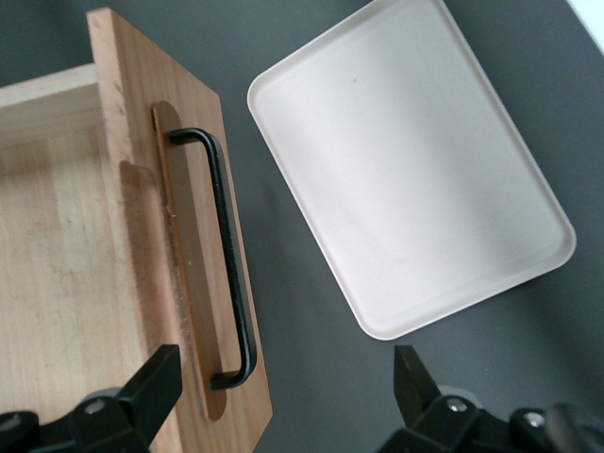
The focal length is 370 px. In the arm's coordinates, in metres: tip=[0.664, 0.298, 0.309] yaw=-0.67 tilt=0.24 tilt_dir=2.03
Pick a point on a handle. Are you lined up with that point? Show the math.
Handle: pixel (229, 379)
Where the gripper would land: (355, 260)
Gap right in the picture ≈ -0.056 m
Gap up in the picture ≈ -0.045 m
Picture right, in the arm's axes = (cos(yaw), sin(yaw)) = (cos(-0.67), sin(-0.67)) = (0.784, -0.621)
Picture up, in the arm's axes = (-sin(yaw), cos(yaw)) = (0.621, 0.784)
Move = gap right · picture right + gap up · picture up = -0.056 · (0.784, -0.621) + (-0.045) · (0.621, 0.784) = (-0.072, -0.001) m
Goal = tip + move = (0.664, 0.298) + (-0.072, -0.001) = (0.592, 0.297) m
Distance to move = √((-0.072)² + (-0.001)²) = 0.072 m
Lined up (within 0.02 m)? 0.072 ≥ 0.02, so no
